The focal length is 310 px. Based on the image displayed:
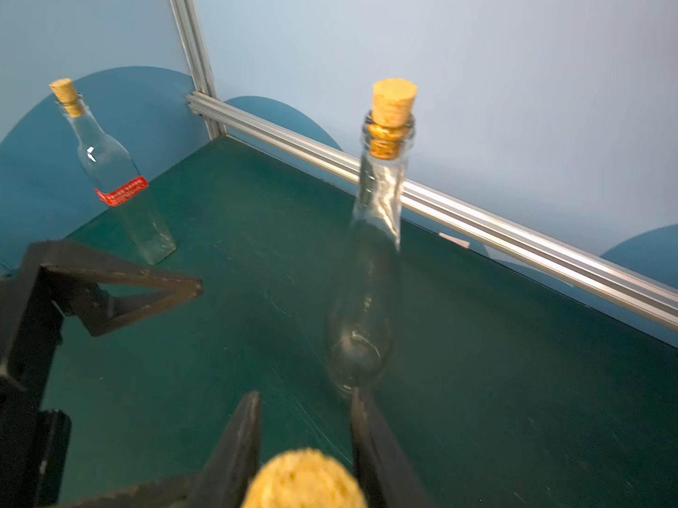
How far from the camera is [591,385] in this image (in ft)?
1.457

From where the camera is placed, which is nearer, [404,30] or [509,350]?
[404,30]

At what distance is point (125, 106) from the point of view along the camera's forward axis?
1.791 ft

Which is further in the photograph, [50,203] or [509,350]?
[50,203]

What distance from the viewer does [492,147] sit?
453mm

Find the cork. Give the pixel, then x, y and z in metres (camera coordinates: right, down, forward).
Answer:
(303,495), at (-0.007, 0.042, 0.060)

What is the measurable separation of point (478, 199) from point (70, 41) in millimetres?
695

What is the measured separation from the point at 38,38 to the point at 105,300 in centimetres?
52.3

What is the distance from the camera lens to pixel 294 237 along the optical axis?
0.552m

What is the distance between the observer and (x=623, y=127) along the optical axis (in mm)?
367

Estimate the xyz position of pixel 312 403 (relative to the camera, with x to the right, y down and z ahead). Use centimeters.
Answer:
(-3.6, 17.1, 39.5)

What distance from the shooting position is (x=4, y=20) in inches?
14.62

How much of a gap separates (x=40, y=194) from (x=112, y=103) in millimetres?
201

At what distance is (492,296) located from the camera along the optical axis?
515mm

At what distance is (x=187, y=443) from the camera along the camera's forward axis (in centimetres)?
35.6

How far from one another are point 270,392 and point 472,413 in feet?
0.811

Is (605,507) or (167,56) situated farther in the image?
(167,56)

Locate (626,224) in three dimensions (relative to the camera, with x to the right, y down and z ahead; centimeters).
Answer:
(34.0, -3.5, 42.1)
